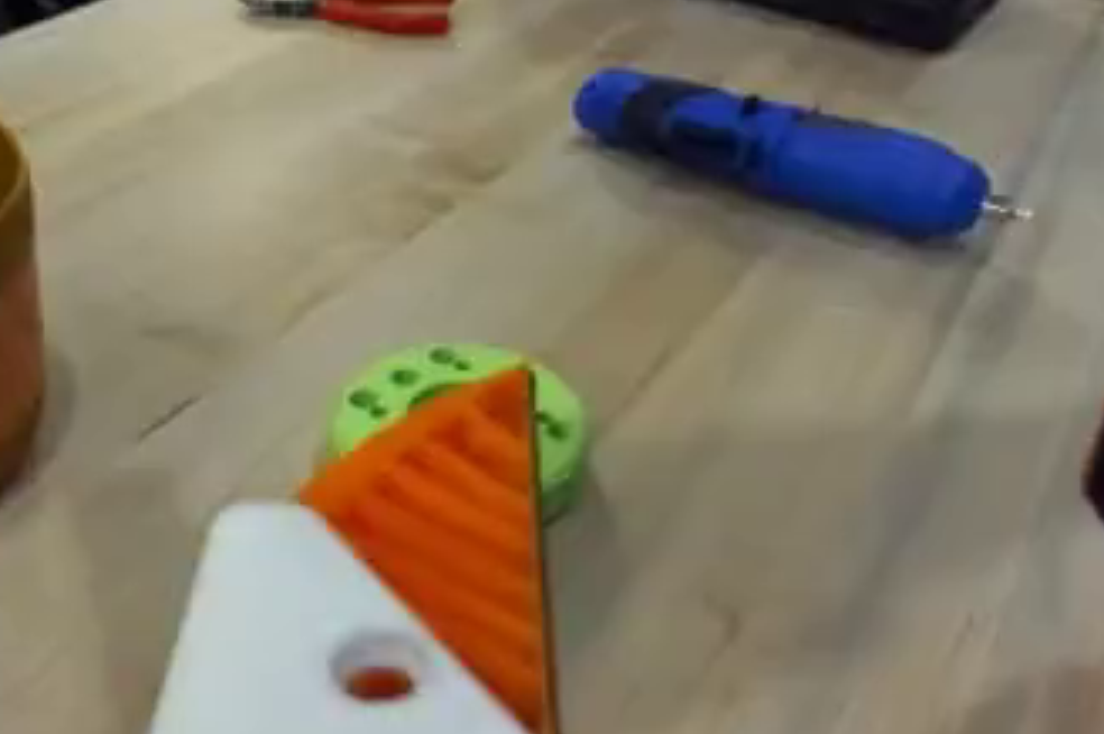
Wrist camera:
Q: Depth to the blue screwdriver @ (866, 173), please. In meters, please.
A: Approx. 0.565 meters
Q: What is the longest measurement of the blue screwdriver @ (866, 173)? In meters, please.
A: Approx. 0.232 meters
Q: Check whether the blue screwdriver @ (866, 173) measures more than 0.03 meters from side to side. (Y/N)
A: Y
